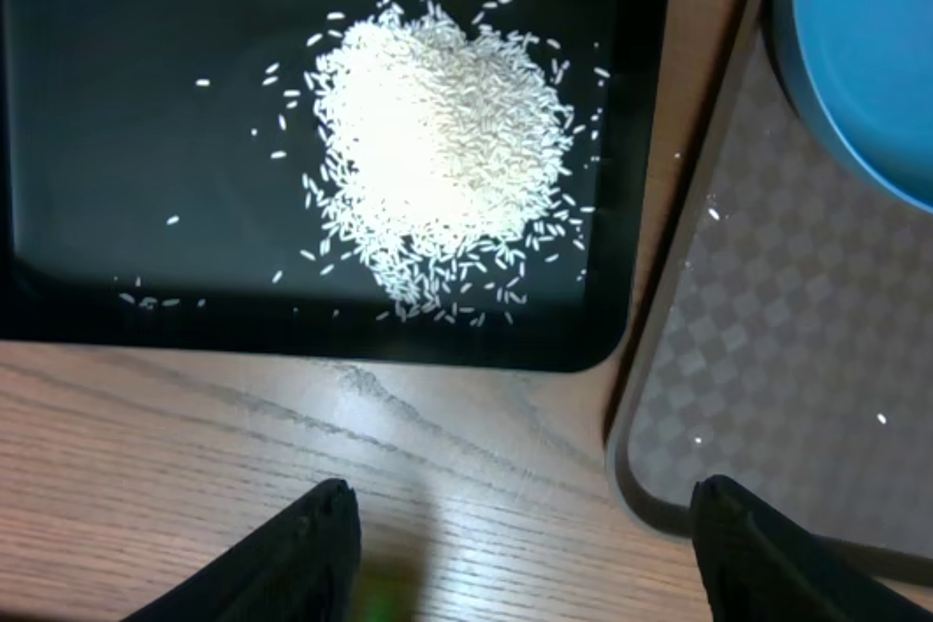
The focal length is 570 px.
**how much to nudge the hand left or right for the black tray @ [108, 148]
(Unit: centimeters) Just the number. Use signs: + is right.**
-17.3

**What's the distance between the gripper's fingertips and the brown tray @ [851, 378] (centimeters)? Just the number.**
26.8

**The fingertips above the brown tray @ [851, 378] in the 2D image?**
no

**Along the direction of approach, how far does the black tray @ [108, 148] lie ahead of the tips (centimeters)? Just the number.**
17.2

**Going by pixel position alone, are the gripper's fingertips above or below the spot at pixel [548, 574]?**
above

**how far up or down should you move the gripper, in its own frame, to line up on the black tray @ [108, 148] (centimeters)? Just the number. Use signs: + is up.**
+2.7

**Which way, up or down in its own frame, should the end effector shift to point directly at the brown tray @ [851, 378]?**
down

